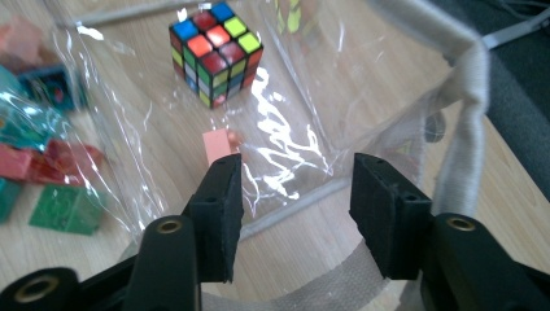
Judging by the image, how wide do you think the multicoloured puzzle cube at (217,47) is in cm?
7.1 cm
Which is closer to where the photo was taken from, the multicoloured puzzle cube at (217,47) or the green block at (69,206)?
the green block
